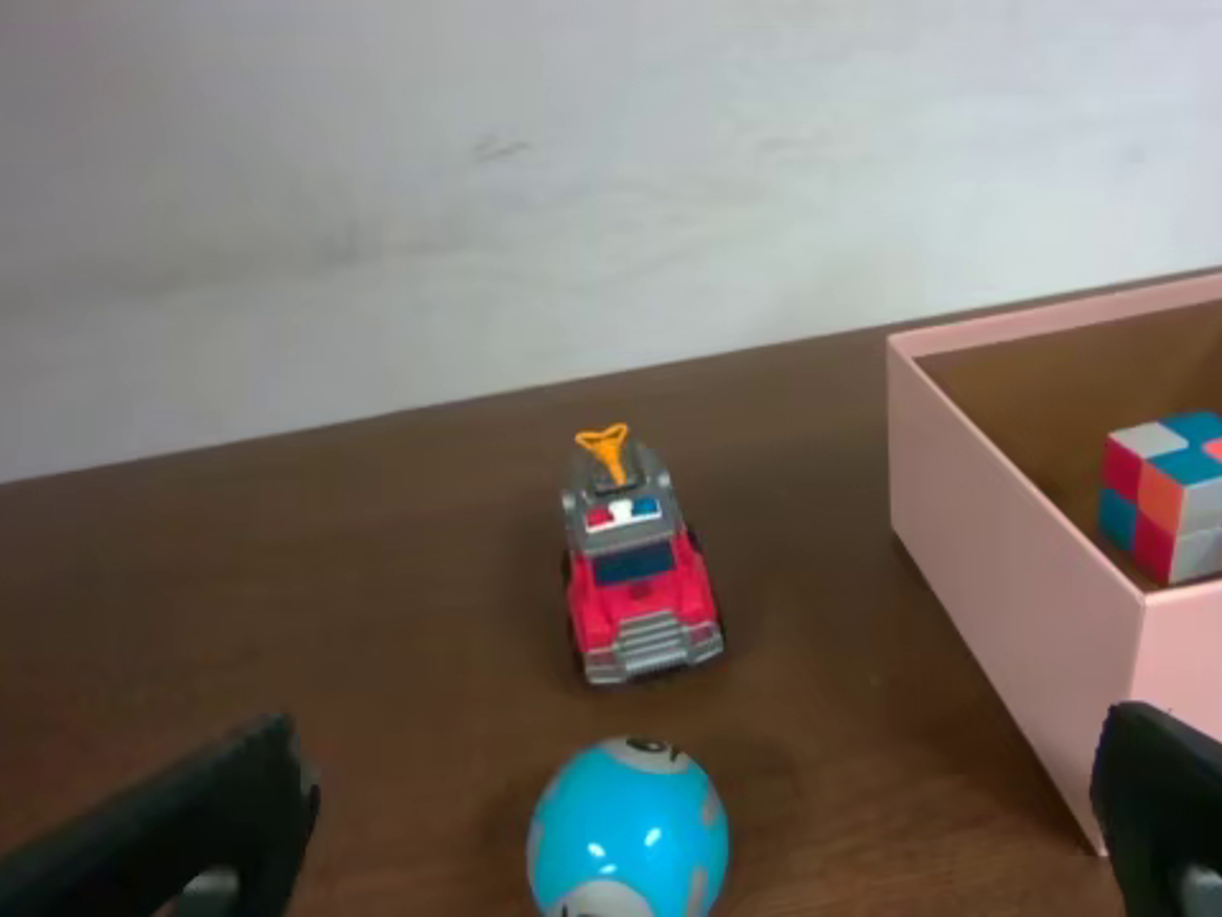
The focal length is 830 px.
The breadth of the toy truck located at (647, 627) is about 6 cm.
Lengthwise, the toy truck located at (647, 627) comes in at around 11 cm.
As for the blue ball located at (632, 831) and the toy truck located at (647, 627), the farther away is the toy truck.
